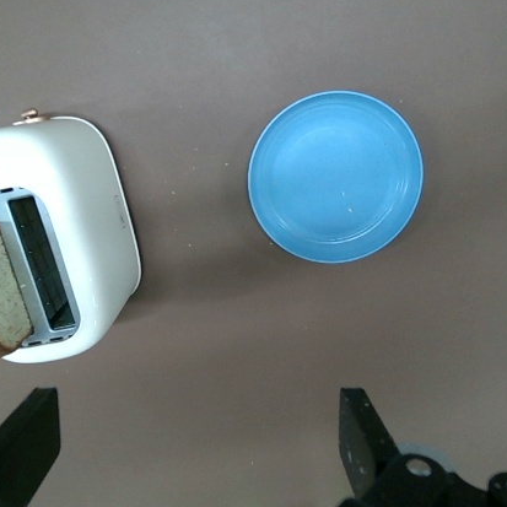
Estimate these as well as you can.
I'd like to know the width of the empty blue plate at (334, 177).
(A) 0.199 m
(B) 0.098 m
Answer: (A) 0.199 m
Which is farther away in this picture, the toaster at (92, 200) or the empty blue plate at (334, 177)?
(A) the toaster
(B) the empty blue plate
Answer: (B) the empty blue plate
how far the empty blue plate at (334, 177) from the toaster at (92, 200)
(A) 0.446 m
(B) 0.273 m
(C) 0.727 m
Answer: (B) 0.273 m
